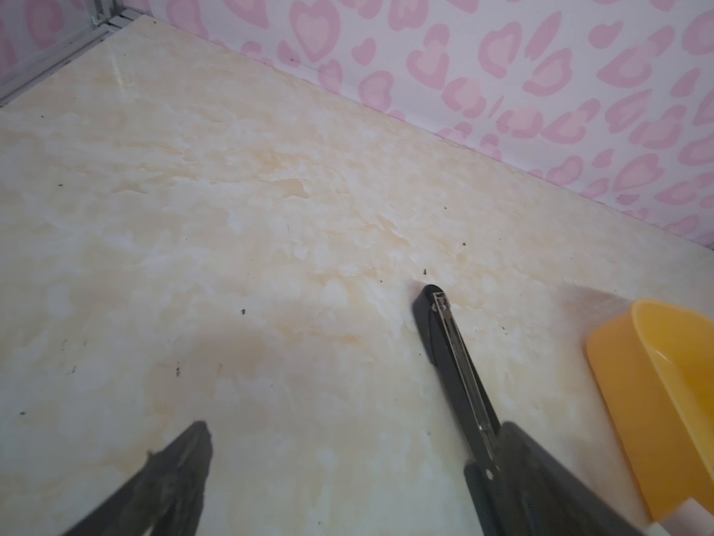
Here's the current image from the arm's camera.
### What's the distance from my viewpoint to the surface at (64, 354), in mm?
188 mm

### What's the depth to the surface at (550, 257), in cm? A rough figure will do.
42 cm

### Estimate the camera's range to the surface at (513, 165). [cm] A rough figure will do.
57 cm

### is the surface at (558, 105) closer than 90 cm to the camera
Yep

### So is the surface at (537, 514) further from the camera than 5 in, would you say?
Nope

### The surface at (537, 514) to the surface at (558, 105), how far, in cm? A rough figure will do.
58 cm

